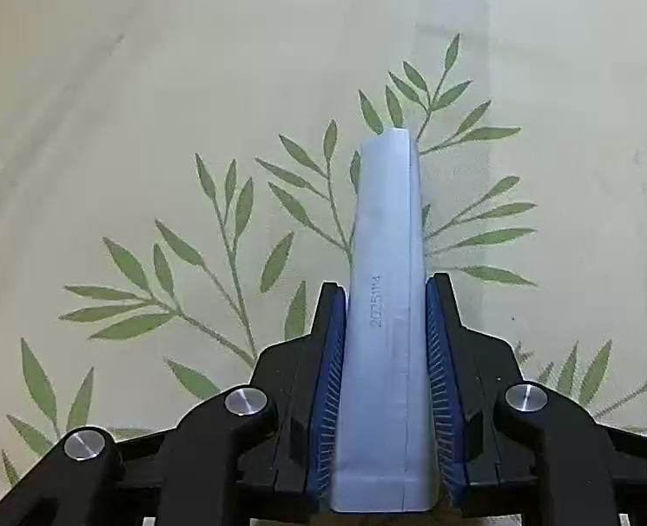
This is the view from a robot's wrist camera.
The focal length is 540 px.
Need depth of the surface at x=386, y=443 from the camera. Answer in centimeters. Approx. 10.6cm.
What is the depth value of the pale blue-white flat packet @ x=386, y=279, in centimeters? Approx. 12.1cm.
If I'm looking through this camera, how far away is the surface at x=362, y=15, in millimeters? Approx. 208mm.
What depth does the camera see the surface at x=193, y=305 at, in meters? Approx. 0.142m.
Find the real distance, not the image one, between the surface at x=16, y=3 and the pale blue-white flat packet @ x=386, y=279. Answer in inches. Approx. 10.4in.
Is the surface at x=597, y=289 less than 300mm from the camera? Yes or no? Yes.
